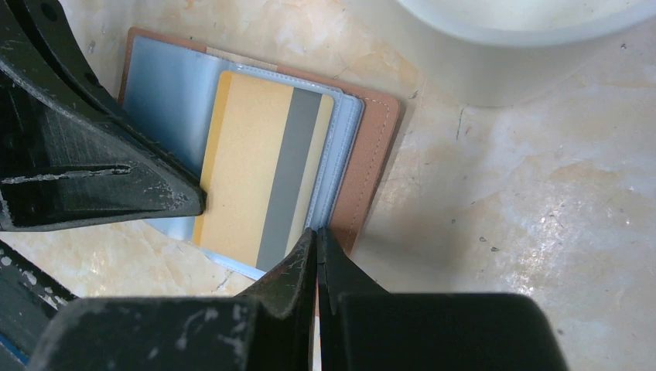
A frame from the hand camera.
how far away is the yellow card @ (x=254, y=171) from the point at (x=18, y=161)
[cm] 9.8
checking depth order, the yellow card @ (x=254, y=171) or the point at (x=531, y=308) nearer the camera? point at (x=531, y=308)
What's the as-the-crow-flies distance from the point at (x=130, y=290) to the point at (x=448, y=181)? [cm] 20.1
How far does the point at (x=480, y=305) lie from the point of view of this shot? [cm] 3.3
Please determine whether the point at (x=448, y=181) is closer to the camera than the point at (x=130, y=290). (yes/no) Yes
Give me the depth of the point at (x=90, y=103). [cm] 15.1
